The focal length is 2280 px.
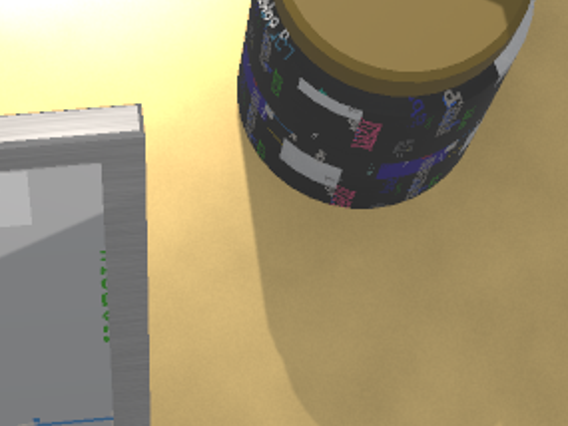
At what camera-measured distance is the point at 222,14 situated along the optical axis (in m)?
0.668

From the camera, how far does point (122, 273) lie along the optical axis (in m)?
0.492

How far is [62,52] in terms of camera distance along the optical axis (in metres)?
0.662

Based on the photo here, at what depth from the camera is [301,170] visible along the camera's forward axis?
0.630 meters

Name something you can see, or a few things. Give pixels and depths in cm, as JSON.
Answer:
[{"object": "jar", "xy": [383, 18], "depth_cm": 55.2}]
